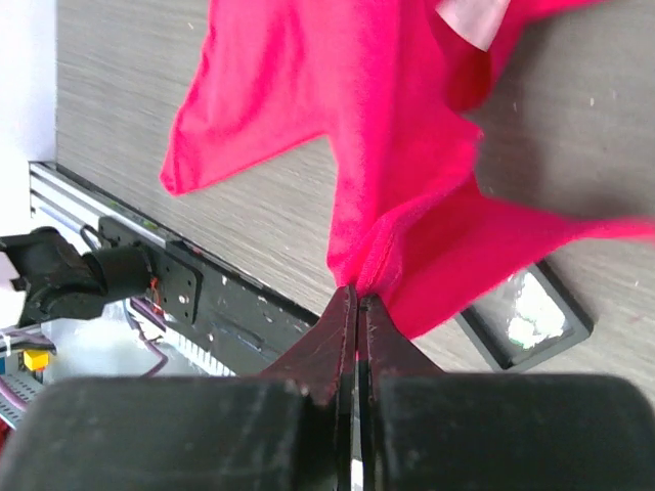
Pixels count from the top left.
(1) From the camera, how far is the black tray at (530,312)?
1. 40.9 cm
2. 29.0 cm
Solution: 2.
(2) From the camera, how far is the point at (539,95)?
1. 9.9 cm
2. 26.5 cm
3. 6.1 cm
4. 16.2 cm
Solution: 2.
(3) From the camera, how far is the point at (345,296)?
1. 12.9 cm
2. 26.9 cm
Solution: 1.
